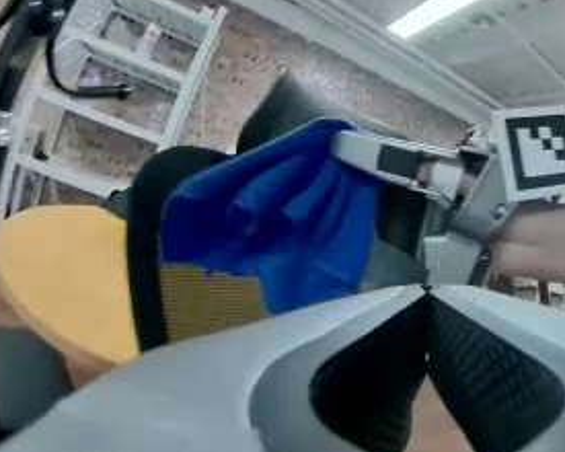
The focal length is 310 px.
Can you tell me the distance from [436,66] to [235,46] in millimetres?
2056

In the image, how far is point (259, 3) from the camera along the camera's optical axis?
2515mm

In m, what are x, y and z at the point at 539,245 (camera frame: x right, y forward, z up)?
(0.168, 0.168, -0.025)

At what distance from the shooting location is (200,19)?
198.3 cm

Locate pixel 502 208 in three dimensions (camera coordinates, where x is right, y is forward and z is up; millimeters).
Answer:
(134, 164, 4)

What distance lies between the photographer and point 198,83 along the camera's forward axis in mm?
2599

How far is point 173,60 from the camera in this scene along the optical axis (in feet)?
8.383

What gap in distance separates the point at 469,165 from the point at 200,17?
238.5cm

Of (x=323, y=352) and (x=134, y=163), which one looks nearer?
(x=323, y=352)

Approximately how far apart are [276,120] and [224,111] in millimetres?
2588

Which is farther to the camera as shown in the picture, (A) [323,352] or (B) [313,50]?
(B) [313,50]

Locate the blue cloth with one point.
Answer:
[264,212]

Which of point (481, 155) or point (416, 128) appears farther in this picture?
point (416, 128)

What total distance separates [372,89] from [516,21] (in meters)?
1.641

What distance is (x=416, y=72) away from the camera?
285.4 cm

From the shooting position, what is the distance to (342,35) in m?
2.706

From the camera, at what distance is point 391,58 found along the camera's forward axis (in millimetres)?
2786

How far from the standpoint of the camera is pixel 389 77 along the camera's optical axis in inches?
113.84
